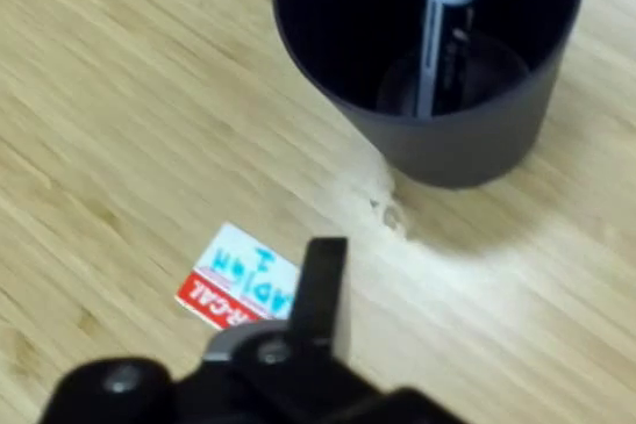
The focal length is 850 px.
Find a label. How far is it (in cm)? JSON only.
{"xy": [236, 290], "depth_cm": 34.3}
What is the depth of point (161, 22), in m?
0.38
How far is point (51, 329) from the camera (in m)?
0.35
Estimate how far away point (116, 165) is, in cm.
36.2
